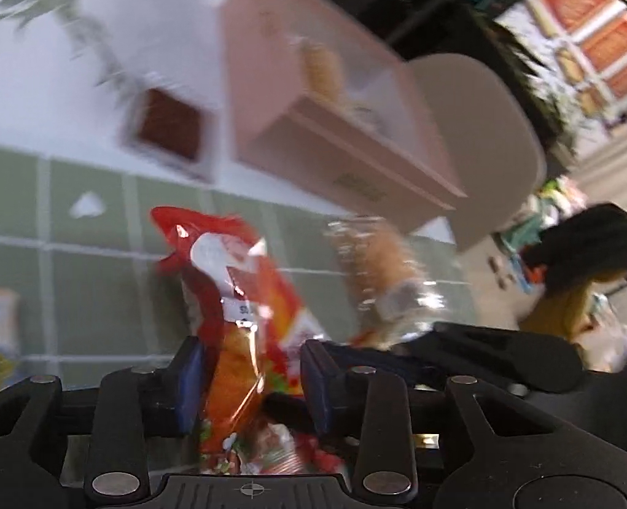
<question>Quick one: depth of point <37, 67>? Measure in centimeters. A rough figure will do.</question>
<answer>20 centimeters.</answer>
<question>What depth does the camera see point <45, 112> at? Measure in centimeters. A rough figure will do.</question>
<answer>20 centimeters.</answer>
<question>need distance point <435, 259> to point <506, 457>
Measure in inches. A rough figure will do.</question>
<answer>15 inches.</answer>
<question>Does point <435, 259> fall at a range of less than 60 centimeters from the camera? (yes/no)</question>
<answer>Yes.</answer>
